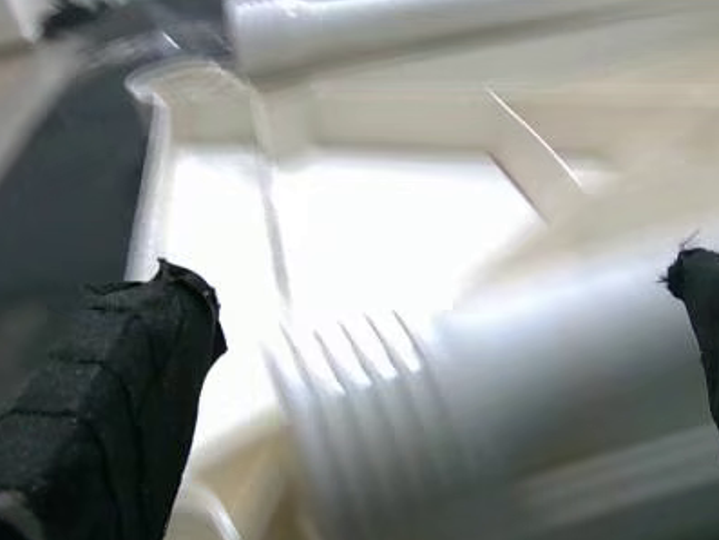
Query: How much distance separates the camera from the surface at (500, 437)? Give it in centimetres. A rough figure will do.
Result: 13
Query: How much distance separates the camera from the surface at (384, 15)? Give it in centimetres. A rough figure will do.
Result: 37
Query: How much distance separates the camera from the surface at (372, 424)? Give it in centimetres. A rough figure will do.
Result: 13
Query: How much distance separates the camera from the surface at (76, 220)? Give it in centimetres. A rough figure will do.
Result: 36
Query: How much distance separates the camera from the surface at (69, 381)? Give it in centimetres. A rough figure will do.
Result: 7
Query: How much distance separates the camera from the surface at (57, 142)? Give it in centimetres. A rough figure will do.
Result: 45
